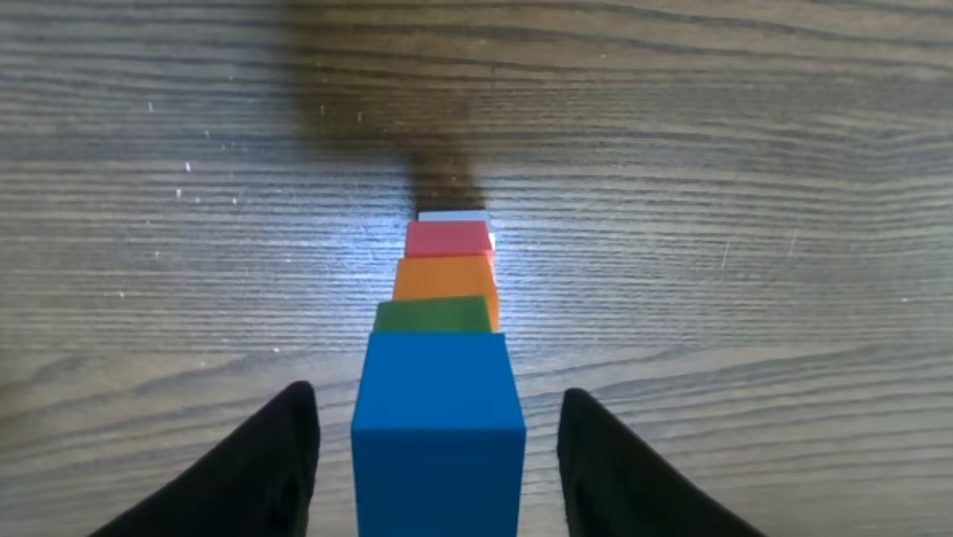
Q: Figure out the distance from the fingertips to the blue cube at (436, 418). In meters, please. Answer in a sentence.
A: I estimate 0.022m.
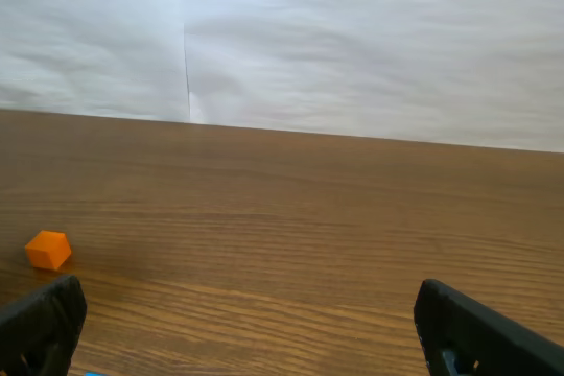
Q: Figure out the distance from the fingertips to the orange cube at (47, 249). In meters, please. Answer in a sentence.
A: I estimate 0.304m.
